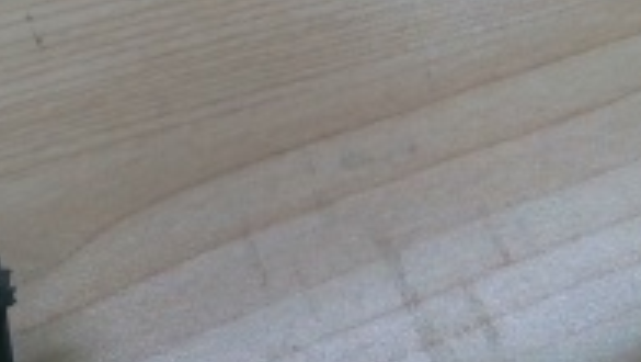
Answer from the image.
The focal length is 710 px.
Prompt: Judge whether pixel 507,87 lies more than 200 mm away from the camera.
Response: no

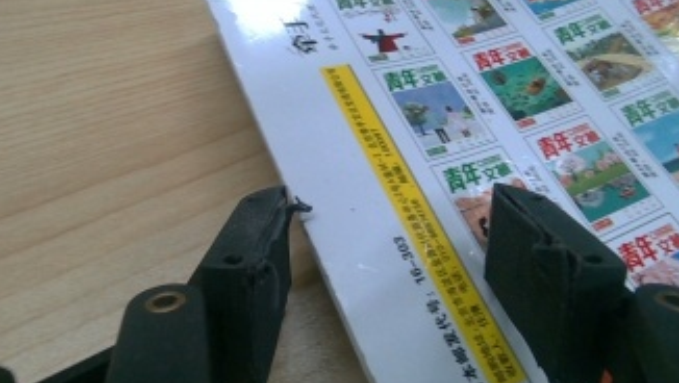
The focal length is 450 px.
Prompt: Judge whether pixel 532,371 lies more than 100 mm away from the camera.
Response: no

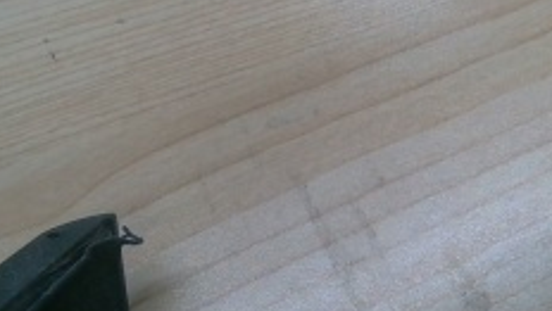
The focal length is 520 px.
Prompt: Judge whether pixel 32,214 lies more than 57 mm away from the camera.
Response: yes

